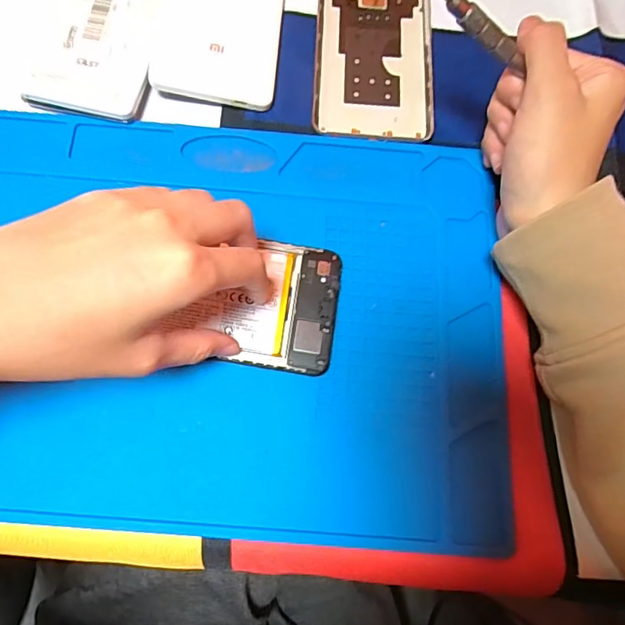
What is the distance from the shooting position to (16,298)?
0.497 ft

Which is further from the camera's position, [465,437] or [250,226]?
[465,437]

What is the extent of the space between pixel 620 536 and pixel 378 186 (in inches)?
8.43

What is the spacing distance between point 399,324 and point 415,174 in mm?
94

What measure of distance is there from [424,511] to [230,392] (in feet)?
0.38

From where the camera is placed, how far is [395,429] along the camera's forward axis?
25.3 cm

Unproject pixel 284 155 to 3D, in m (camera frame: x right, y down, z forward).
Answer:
(-0.018, -0.094, 0.290)

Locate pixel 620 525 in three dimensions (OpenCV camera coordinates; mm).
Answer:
(139, 97, 228)

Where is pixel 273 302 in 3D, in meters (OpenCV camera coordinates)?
(-0.021, -0.005, 0.255)

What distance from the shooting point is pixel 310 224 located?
0.912 ft

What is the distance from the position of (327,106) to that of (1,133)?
0.20 metres

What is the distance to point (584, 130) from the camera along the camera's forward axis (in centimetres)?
24.1

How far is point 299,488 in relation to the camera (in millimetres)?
239

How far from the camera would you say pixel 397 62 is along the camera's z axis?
12.68 inches

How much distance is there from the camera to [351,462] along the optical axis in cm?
24.7

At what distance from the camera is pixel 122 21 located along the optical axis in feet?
0.96

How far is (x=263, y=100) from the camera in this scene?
0.30 metres

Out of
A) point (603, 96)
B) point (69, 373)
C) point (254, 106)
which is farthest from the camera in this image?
point (254, 106)

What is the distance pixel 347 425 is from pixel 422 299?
0.08 meters

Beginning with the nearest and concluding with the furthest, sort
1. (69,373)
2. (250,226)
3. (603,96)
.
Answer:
1. (69,373)
2. (250,226)
3. (603,96)

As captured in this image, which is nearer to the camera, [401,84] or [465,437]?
[465,437]

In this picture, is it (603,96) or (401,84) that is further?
(401,84)

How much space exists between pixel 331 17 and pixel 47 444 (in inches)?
12.40
